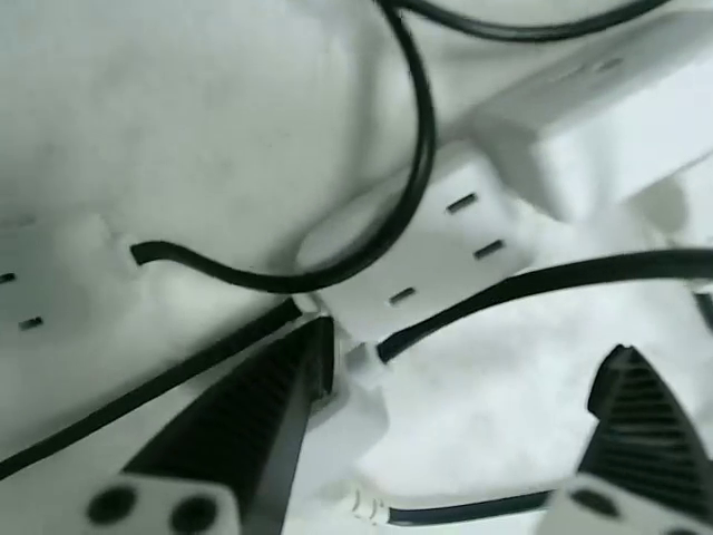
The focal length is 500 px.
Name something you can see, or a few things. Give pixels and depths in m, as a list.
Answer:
- white plastic outlet block (429, 251): 0.113 m

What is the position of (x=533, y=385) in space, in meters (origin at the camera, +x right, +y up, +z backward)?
(0.049, -0.035, -0.148)

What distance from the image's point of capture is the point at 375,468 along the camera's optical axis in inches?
6.32

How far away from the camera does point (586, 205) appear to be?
0.090m

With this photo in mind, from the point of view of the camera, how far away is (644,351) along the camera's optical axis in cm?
14.4

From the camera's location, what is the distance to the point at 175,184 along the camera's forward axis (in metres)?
0.128

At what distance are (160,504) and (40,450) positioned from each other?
109 mm

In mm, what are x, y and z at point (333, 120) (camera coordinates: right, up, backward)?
(-8, 35, -121)

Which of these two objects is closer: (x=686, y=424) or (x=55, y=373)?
(x=686, y=424)

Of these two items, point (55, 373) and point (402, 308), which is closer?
point (402, 308)

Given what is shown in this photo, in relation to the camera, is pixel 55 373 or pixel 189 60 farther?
pixel 55 373

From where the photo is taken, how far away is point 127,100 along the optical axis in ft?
0.395

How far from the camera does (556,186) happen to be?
3.55 inches

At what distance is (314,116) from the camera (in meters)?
0.121

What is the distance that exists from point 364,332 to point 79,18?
0.097 m

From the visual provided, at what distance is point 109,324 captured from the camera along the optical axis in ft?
0.466

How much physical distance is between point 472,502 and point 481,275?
0.091m

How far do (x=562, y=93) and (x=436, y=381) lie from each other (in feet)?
0.282
